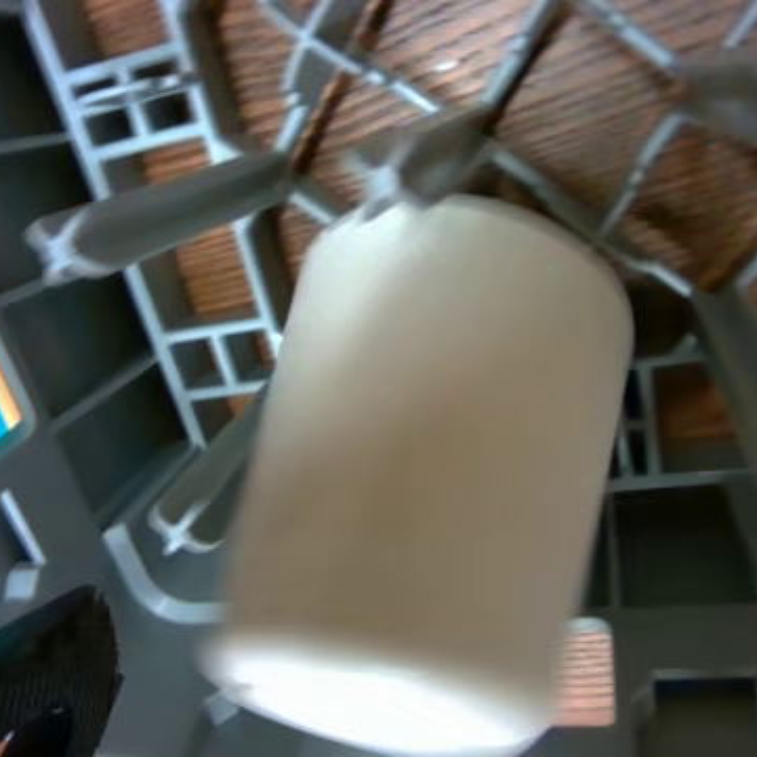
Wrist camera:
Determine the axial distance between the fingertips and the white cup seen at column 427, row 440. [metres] 0.023
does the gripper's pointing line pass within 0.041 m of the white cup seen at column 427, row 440 yes
